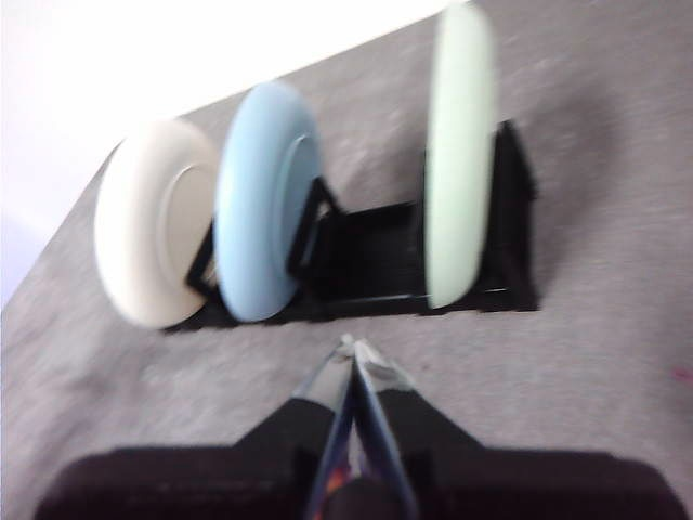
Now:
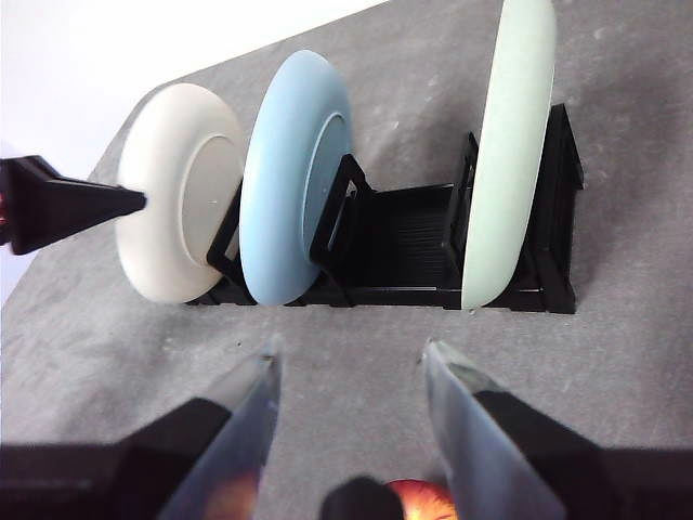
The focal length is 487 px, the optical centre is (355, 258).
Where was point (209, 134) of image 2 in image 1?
[187, 164]
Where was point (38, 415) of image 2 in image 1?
[15, 455]
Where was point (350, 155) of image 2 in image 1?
[320, 178]
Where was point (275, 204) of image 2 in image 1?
[253, 218]
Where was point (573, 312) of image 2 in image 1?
[538, 309]
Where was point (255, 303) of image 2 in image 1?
[234, 324]
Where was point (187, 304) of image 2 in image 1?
[168, 331]
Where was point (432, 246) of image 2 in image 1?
[404, 259]
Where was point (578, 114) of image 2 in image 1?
[529, 134]
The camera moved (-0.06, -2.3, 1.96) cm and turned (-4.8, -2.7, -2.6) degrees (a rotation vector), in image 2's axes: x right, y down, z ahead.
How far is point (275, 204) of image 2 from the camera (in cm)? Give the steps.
In image 1: (253, 218)
Lens distortion: small
Corrected for the turn = (253, 218) rotated by (4.8, 2.7, 2.6) degrees = (279, 173)
Shift in y = 173 - 204 = -31 px
Pixels from centre = 173 - 258 = -85 px
Depth = (focal length · move down - pixels from centre · move ahead) / shift = (487 · (-2.3) - (-85) · 1.96) / (-31) = (-1120.1 - (-166.6)) / (-31) = -953.5 / (-31) = 30.8 cm
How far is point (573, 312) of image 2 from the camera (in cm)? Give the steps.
In image 1: (538, 309)
Lens distortion: small
Corrected for the turn = (538, 309) rotated by (4.8, 2.7, 2.6) degrees = (562, 277)
Shift in y = 277 - 312 = -35 px
Pixels from centre = 277 - 258 = 19 px
Depth = (focal length · move down - pixels from centre · move ahead) / shift = (487 · (-2.3) - 19 · 1.96) / (-35) = (-1120.1 - 37.24) / (-35) = -1157.34 / (-35) = 33.1 cm
